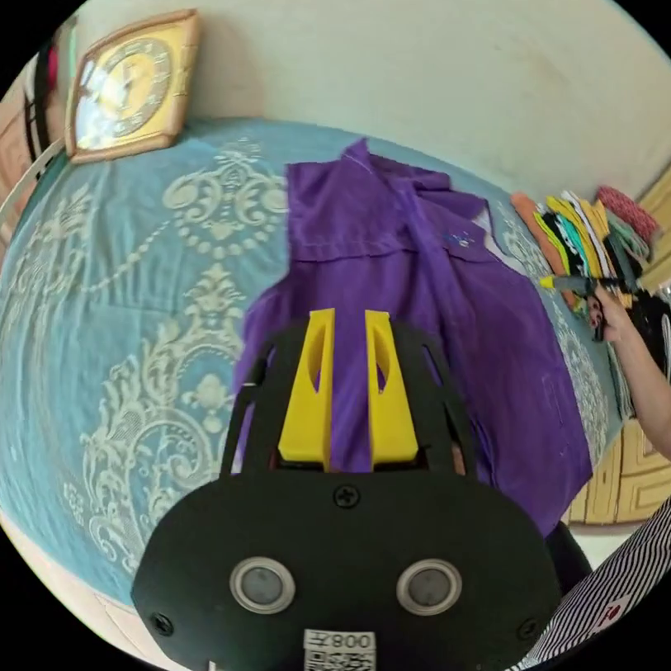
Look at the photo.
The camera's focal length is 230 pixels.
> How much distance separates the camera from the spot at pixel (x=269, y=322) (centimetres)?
21.8 centimetres.
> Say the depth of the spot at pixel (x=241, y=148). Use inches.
12.4 inches.
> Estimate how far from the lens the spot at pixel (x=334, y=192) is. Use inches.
11.3 inches.
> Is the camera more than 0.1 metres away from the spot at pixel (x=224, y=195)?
Yes.
